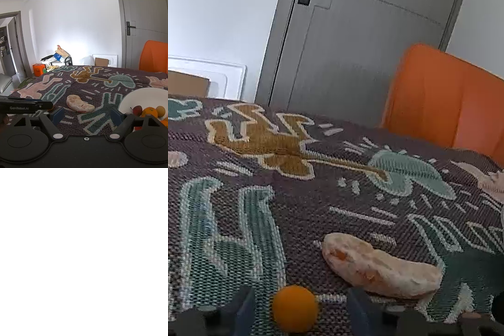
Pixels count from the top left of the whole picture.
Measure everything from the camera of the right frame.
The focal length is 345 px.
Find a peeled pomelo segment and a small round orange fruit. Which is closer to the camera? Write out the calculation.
Peeled pomelo segment: pixel (379, 266), depth ~ 20.2 cm
Small round orange fruit: pixel (294, 309), depth ~ 16.4 cm
Compare the depths: 16.4 < 20.2
Answer: small round orange fruit
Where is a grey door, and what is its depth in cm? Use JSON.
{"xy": [353, 5], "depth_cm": 138.8}
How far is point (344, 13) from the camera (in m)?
1.405
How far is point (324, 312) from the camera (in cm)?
18.8
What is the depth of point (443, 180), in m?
0.390
